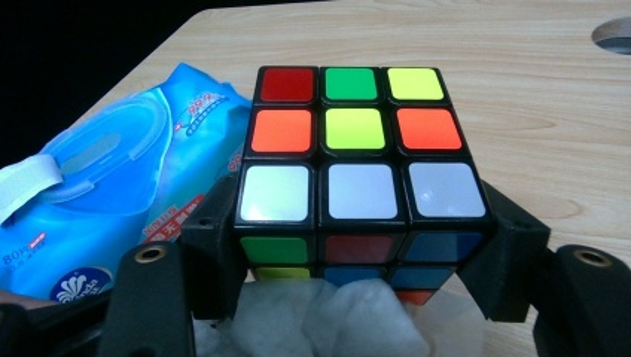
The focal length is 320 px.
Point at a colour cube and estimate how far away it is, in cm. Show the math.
Position in the image: (362, 204)
Edge pixels: (243, 162), (484, 193)
Size in the image = sqrt((484 - 243)^2 + (193 - 162)^2) = 243 px
Actual size ≈ 5.8 cm
Depth = focal length * actual size / size in the image = 320 * 5.8 / 243 = 7.6 cm
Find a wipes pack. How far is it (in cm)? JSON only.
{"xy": [134, 164], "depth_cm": 21.0}
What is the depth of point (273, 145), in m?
0.082
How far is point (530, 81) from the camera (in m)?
0.242
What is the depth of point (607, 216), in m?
0.169
